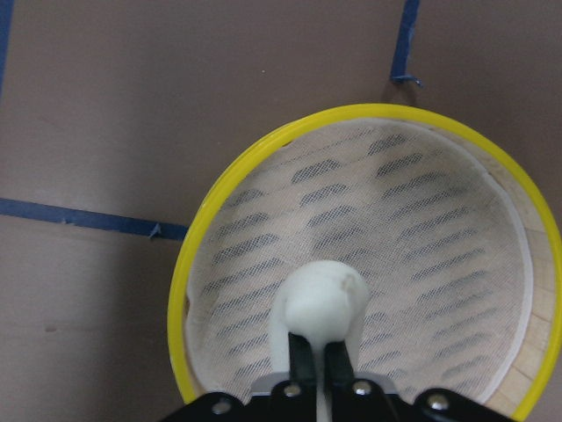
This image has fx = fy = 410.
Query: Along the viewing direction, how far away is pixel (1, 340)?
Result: 8.8 inches
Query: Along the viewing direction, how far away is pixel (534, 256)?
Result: 9.2 inches
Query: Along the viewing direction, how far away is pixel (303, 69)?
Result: 9.1 inches
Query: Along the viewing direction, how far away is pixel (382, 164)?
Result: 8.7 inches
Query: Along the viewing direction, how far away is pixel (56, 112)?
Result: 8.5 inches
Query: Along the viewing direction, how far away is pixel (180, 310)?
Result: 7.8 inches
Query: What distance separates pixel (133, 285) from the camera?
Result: 9.1 inches
